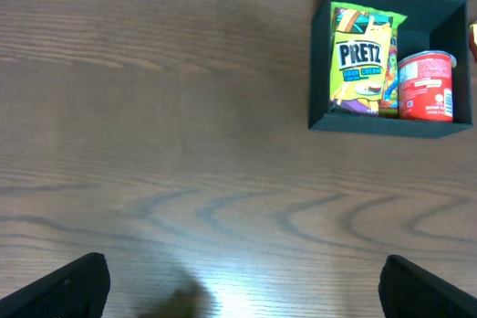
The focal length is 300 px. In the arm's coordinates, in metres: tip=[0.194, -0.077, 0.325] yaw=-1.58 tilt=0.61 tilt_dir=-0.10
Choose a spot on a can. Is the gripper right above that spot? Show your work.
Can: pixel (425, 92)
Going straight down, the gripper lands at: (225, 223)
Error right in the image: about 0.266 m
Error up in the image: about 0.180 m
Image right, in the arm's axes = (cos(yaw), sin(yaw)) = (cos(-1.58), sin(-1.58)) = (-0.009, -1.000)
Image up, in the arm's axes = (-sin(yaw), cos(yaw)) = (1.000, -0.009)
Move = error right * image right + error up * image up = 0.266 * (-0.009, -1.000) + 0.180 * (1.000, -0.009) = (0.178, -0.268) m
Goal = tip + move = (0.194, -0.077) + (0.178, -0.268) = (0.372, -0.345) m
Distance to move = sqrt(0.178^2 + (-0.268)^2) = 0.322 m
Lined up (within 0.02 m)? 0.322 >= 0.02, so no
